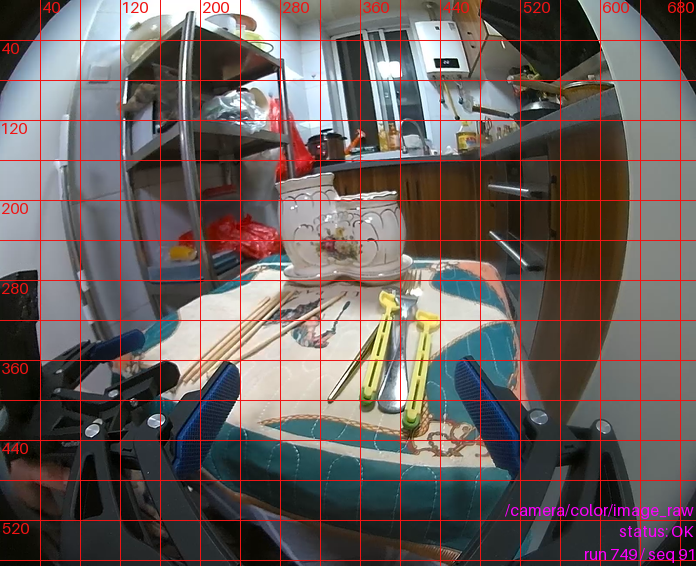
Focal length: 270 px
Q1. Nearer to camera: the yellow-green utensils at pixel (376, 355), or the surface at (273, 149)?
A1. The nearer one is the yellow-green utensils at pixel (376, 355).

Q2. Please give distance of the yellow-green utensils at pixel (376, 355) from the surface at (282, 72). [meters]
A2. The distance is about 1.196 m.

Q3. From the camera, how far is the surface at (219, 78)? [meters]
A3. Maybe 0.808 m.

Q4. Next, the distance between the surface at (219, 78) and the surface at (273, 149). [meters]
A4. Somewhere around 0.461 m.

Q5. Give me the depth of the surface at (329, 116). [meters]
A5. 1.892 m.

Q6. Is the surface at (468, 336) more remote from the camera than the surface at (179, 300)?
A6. No.

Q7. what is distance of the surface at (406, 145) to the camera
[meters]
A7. The depth is 1.856 m.

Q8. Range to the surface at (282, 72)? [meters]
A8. About 0.840 m.

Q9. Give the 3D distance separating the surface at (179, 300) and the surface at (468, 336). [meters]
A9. Roughly 0.933 m.

